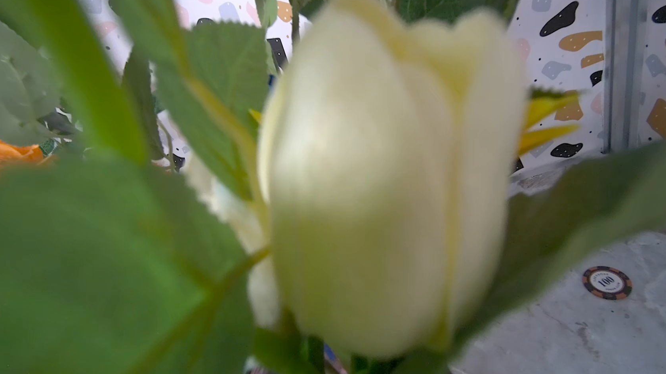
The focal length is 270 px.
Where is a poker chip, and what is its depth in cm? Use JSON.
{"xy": [607, 282], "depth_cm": 28.9}
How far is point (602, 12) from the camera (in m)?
0.37
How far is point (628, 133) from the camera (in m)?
0.42
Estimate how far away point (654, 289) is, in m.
0.27
